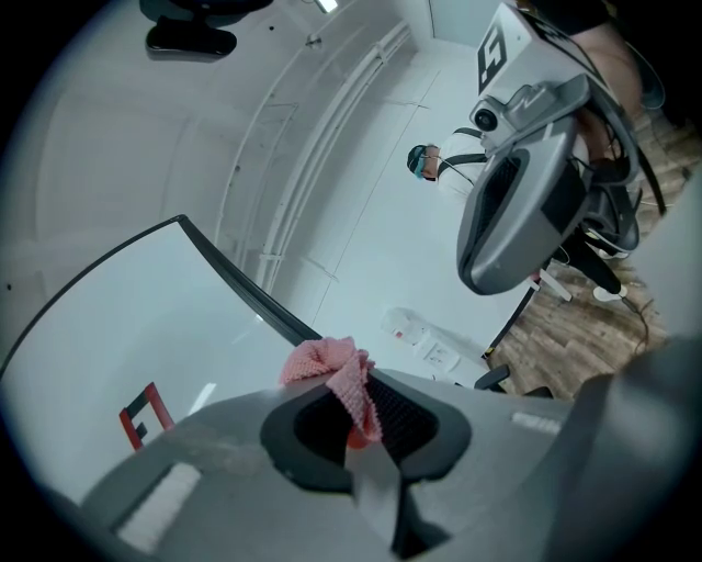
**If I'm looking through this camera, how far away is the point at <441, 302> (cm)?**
About 191.8 centimeters

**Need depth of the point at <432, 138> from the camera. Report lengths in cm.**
About 156.4 centimeters

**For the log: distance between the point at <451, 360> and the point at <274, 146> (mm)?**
About 3423 millimeters

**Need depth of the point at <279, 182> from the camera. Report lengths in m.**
About 2.261 meters

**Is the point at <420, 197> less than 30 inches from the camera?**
No

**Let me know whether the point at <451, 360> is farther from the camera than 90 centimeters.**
Yes

